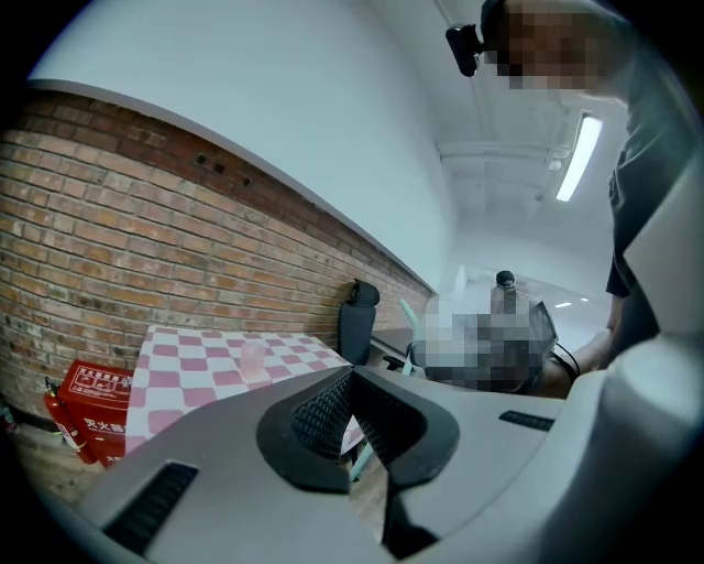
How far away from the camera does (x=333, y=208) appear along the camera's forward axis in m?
0.72

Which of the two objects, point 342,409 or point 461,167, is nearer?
point 342,409

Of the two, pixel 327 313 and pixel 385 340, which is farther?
pixel 385 340

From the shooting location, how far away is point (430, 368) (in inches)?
5.72

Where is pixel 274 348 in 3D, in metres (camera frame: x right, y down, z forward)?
(-0.335, 0.286, 0.652)

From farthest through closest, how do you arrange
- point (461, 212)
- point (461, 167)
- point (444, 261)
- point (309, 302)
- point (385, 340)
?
point (461, 212) → point (444, 261) → point (461, 167) → point (385, 340) → point (309, 302)

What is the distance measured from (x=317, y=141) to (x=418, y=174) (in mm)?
1020

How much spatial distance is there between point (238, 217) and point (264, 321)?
47.9 centimetres

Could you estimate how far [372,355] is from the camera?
137.9 cm

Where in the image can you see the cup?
[252, 357]

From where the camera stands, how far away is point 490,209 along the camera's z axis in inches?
95.31

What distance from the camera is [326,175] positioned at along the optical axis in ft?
2.07

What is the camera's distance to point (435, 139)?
51.66 inches

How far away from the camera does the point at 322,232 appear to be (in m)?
0.87

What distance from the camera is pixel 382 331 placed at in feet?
5.34

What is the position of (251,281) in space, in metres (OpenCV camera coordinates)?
(-0.435, -0.004, 0.653)

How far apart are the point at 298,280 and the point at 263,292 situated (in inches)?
7.45

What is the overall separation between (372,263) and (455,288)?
7.004 feet
